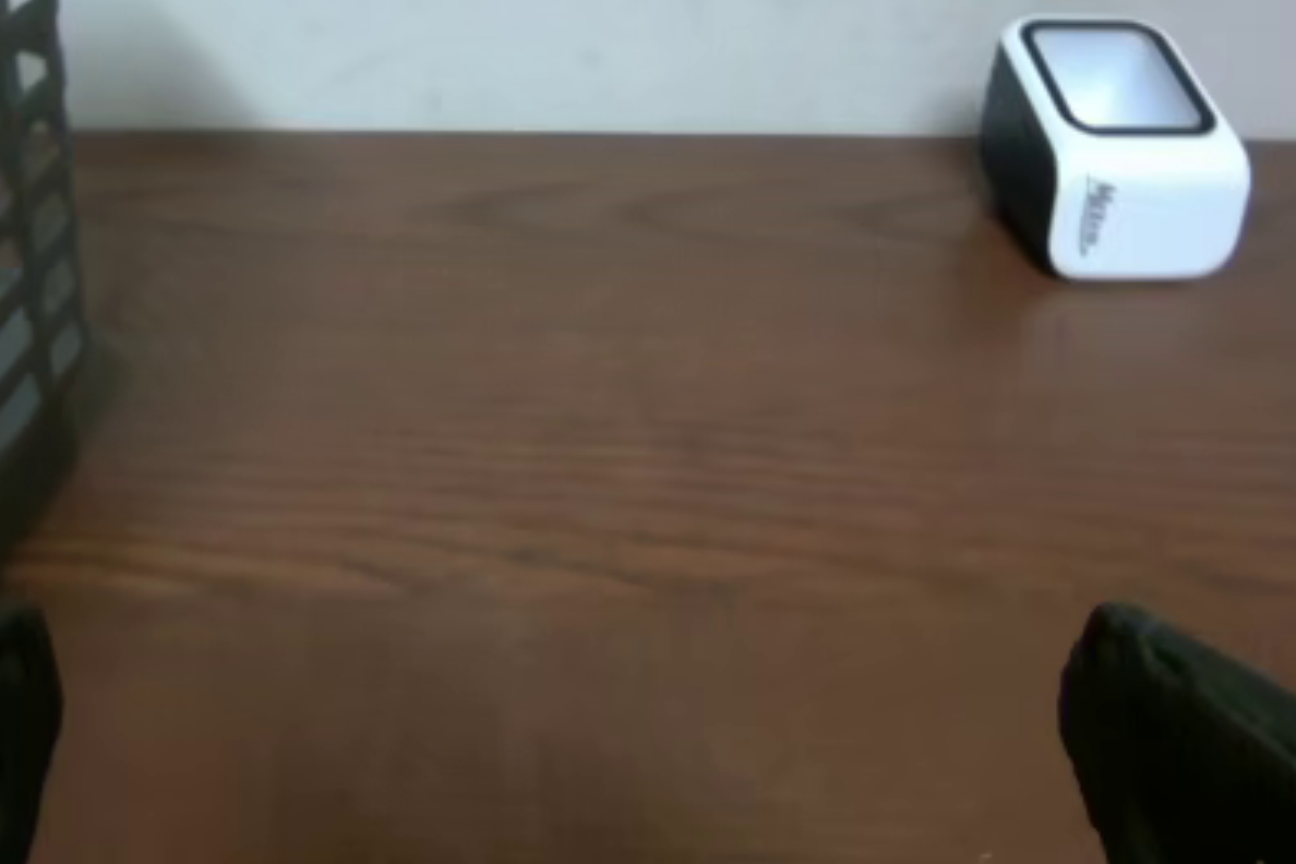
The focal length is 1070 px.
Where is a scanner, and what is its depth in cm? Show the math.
Position in the image: (1111, 148)
Edge pixels: (980, 148), (1245, 148)
Apparent size = 1245 - 980 = 265 px
Real size ~ 11.5 cm
Distance = focal length * real size / apparent size = 1070 * 11.5 / 265 = 46.4 cm
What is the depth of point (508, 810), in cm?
26.3
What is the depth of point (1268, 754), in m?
0.070
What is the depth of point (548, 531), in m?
0.343
